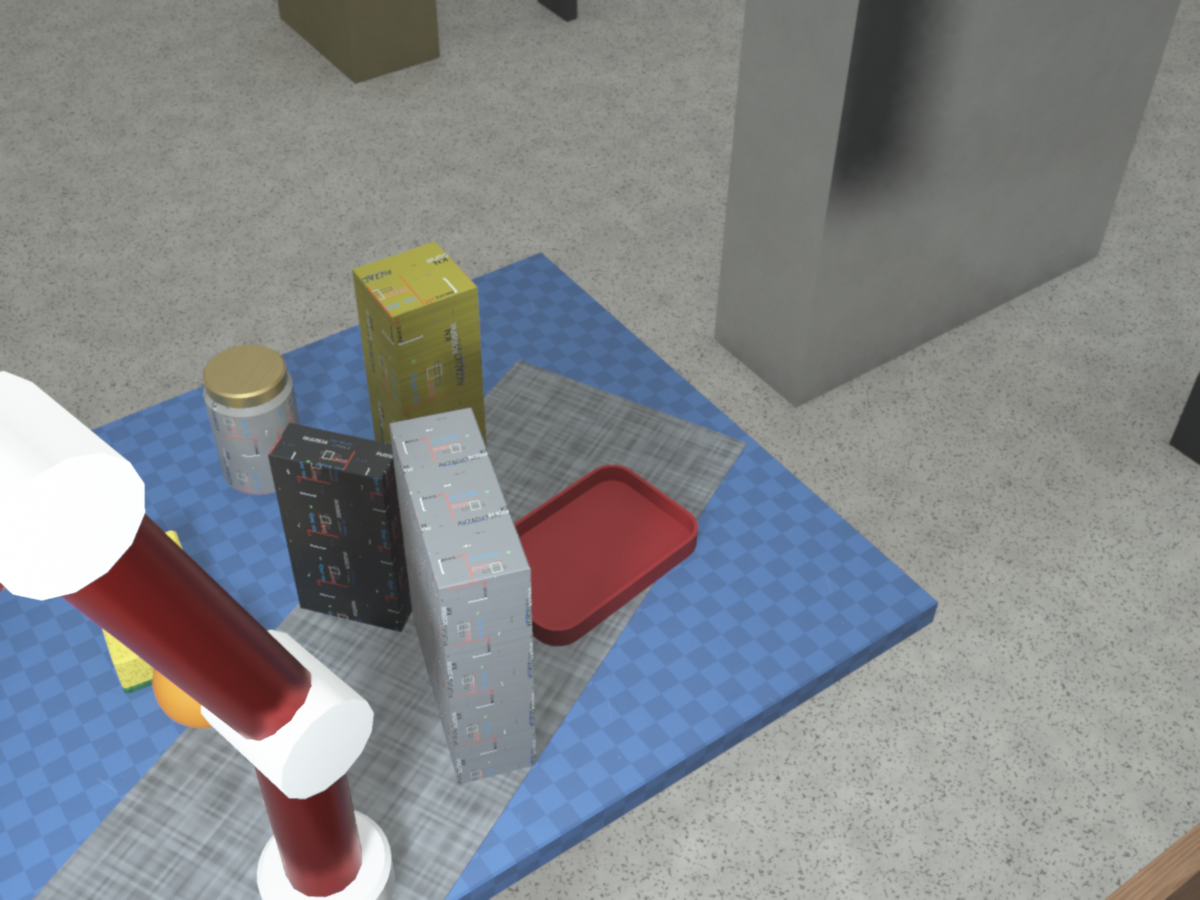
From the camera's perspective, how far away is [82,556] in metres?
0.545

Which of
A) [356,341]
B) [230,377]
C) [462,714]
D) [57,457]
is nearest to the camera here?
[57,457]

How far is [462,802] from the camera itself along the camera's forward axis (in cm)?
95.8

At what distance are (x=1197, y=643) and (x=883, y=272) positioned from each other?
768 mm

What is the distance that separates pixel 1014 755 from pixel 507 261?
4.479 feet

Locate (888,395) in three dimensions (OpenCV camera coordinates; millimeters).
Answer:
(513, -97, 2434)

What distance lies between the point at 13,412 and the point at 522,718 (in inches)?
18.99

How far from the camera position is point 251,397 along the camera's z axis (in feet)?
3.590

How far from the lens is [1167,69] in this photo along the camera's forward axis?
3311mm

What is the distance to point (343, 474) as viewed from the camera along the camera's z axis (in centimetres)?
95.5

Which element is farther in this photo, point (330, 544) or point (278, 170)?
point (278, 170)

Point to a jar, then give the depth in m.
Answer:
(248,412), 1.103 m

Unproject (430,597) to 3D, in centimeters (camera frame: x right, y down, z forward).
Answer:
(-11.0, 9.5, 88.4)

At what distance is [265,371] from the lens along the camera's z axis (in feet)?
3.650

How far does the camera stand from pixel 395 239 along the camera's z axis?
9.032 ft

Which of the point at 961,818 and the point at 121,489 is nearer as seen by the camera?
the point at 121,489

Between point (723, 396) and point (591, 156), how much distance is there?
2.690ft

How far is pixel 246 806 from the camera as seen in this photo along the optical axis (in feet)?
3.126
